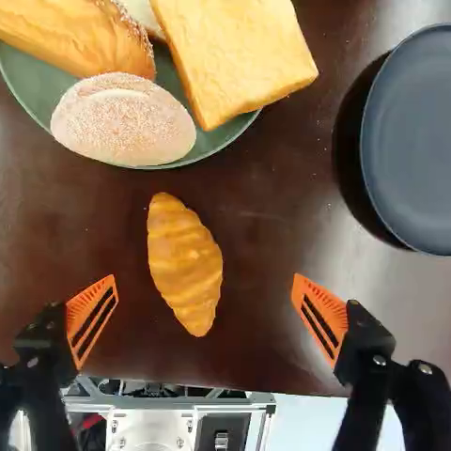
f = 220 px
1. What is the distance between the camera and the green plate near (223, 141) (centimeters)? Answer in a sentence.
Its depth is about 21.4 cm.
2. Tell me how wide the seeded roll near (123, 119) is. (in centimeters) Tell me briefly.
6.4 cm
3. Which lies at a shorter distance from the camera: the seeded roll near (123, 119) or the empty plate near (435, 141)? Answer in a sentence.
I'd say the seeded roll.
